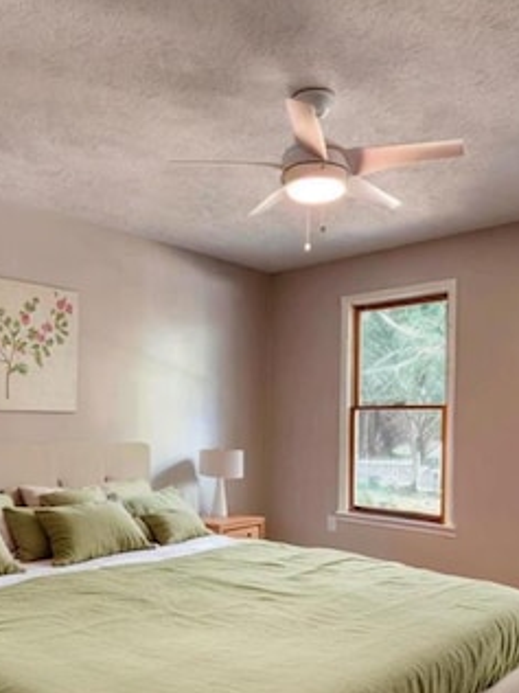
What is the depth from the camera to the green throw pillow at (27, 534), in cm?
327.0
